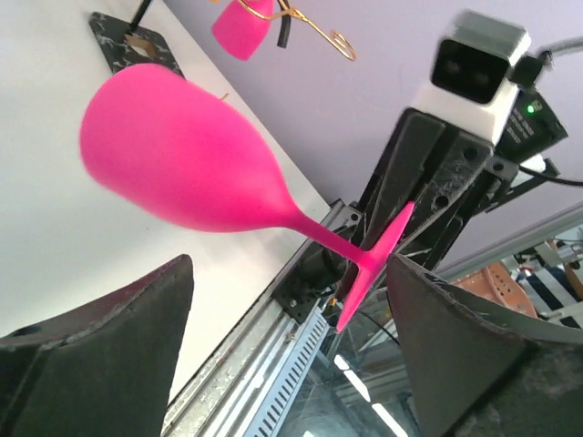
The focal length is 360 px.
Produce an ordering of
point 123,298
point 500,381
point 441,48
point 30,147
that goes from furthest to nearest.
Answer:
point 30,147
point 441,48
point 123,298
point 500,381

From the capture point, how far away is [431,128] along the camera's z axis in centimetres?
21.5

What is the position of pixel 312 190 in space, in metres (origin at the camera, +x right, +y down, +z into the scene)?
(0.044, -0.067, 0.841)

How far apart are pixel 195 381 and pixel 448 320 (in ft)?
1.271

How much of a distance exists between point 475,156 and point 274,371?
0.400 metres

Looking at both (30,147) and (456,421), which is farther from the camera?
(30,147)

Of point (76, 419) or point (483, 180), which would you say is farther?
point (483, 180)

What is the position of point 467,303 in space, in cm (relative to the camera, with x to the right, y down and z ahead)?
(4.5, 2.2, 9.1)

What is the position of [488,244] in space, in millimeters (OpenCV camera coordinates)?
(436, 57, 788)

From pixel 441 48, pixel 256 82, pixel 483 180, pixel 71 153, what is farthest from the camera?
pixel 256 82

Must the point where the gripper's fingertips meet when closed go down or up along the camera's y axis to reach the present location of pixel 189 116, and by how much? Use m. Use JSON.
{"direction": "up", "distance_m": 0.069}

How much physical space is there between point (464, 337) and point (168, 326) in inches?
3.53

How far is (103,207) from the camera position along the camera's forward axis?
44.2cm

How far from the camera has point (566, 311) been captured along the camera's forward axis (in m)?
1.113

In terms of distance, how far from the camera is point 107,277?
1.313 ft

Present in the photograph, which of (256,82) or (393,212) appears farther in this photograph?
(256,82)

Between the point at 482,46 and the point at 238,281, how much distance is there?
43.2cm

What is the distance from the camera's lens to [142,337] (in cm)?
9.8

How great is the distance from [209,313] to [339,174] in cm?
52.2

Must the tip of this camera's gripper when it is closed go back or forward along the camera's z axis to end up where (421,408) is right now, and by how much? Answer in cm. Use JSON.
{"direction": "back", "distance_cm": 4.0}

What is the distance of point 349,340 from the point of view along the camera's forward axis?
2.103 feet

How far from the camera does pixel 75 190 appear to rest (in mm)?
426

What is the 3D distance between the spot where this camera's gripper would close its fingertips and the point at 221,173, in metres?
0.060

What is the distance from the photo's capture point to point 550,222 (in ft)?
2.317

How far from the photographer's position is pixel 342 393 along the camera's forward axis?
1.823 feet

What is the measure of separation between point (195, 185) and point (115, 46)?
0.552 meters

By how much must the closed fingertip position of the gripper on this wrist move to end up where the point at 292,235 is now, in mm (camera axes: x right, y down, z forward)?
(0, 13, 541)
